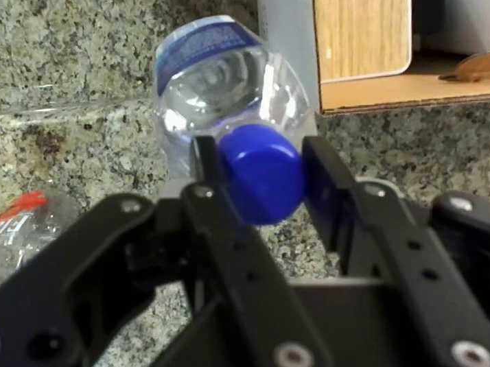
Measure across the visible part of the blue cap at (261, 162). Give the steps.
Physical size: about 3.2 cm
Edges: (251, 124), (278, 222)
Size in the image = sqrt((278 - 251)^2 + (222 - 124)^2) = 102 px
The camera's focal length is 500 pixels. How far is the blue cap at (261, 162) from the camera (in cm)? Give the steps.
Depth = focal length * physical size / size in the image = 500 * 3.2 / 102 = 15.7 cm
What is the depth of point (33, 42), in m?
0.558
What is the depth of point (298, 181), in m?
0.156
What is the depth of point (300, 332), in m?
0.074
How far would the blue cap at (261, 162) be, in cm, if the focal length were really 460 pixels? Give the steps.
Depth = focal length * physical size / size in the image = 460 * 3.2 / 102 = 14.4 cm
